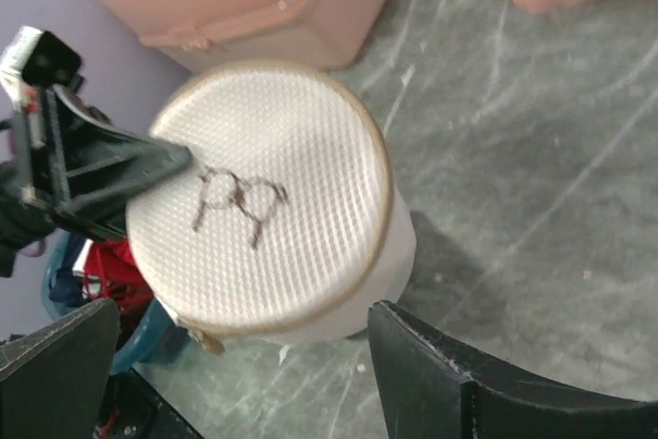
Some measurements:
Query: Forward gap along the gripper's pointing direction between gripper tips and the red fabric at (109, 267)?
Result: Roughly 24.2 cm.
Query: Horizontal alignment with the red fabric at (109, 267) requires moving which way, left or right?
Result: My answer: left.
